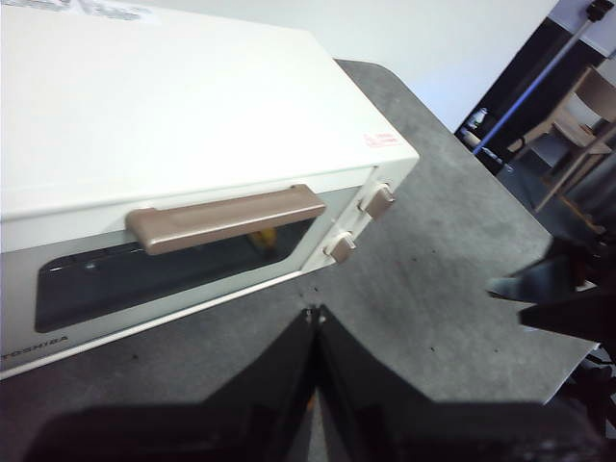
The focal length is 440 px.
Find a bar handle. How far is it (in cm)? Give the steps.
Location: (226, 218)
Edge pixels: (223, 200), (229, 238)
Apparent size = √((229 - 223)² + (238 - 200)²) = 38 px
Actual size ≈ 2.5 cm
Depth = focal length × actual size / apparent size = 440 × 2.5 / 38 = 28.9 cm
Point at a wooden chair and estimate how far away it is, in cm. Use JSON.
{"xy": [577, 120], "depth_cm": 269.3}
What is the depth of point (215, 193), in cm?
27.6
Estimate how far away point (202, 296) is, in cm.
40.1
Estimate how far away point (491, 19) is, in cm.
127.6
